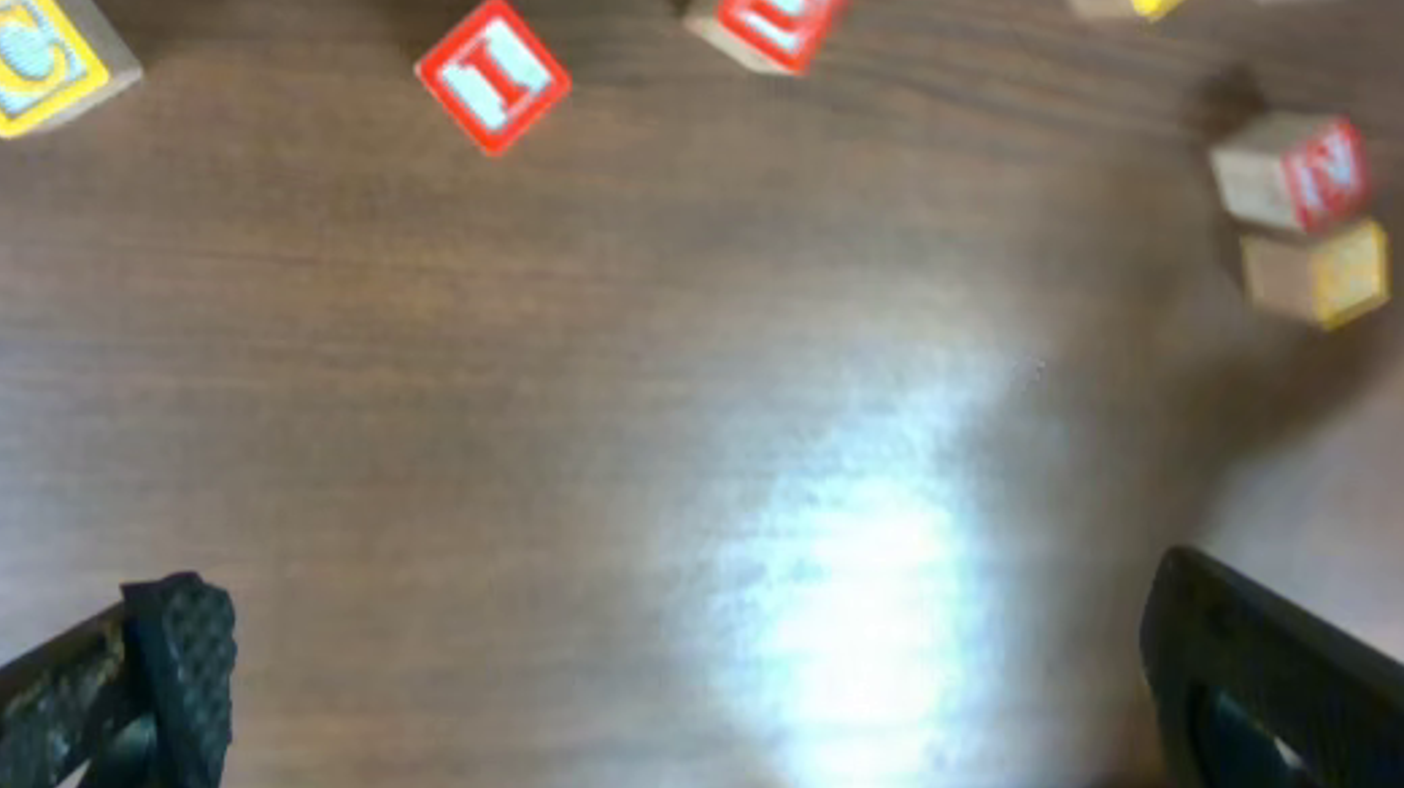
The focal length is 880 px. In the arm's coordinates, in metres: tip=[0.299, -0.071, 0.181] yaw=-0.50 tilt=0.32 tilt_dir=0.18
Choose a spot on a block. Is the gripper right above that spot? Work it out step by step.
Block: at (25, 47)
Spot straight below the gripper: (506, 263)
Error right in the picture ≈ -0.112 m
Error up in the picture ≈ 0.063 m
Picture right, in the arm's axes = (cos(yaw), sin(yaw)) = (cos(-0.50), sin(-0.50)) = (0.878, -0.479)
Picture up, in the arm's axes = (-sin(yaw), cos(yaw)) = (0.479, 0.878)
Move = error right × picture right + error up × picture up = -0.112 × (0.878, -0.479) + 0.063 × (0.479, 0.878) = (-0.068, 0.109) m
Target = tip + move = (0.299, -0.071) + (-0.068, 0.109) = (0.231, 0.038) m
Distance to move = √((-0.068)² + 0.109²) = 0.128 m
Lined up (within 0.02 m)? 0.128 ≥ 0.02, so no
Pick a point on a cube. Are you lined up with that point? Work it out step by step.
Cube: at (1291, 163)
Spot straight below the gripper: (506, 263)
Error right in the picture ≈ 0.274 m
Error up in the picture ≈ 0.032 m
Picture right, in the arm's axes = (cos(yaw), sin(yaw)) = (cos(-0.50), sin(-0.50)) = (0.878, -0.479)
Picture up, in the arm's axes = (-sin(yaw), cos(yaw)) = (0.479, 0.878)
Move = error right × picture right + error up × picture up = 0.274 × (0.878, -0.479) + 0.032 × (0.479, 0.878) = (0.256, -0.103) m
Target = tip + move = (0.299, -0.071) + (0.256, -0.103) = (0.555, -0.174) m
Distance to move = √(0.256² + (-0.103)²) = 0.276 m
Lined up (within 0.02 m)? 0.276 ≥ 0.02, so no
